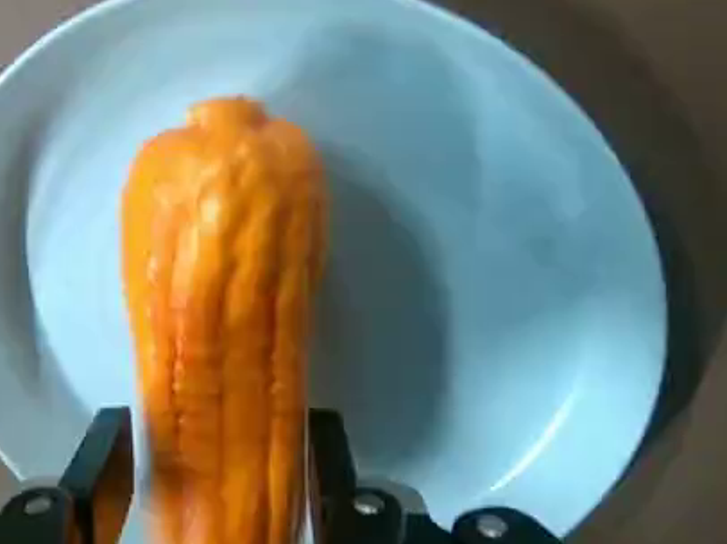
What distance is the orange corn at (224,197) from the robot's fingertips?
roughly 6.0 cm
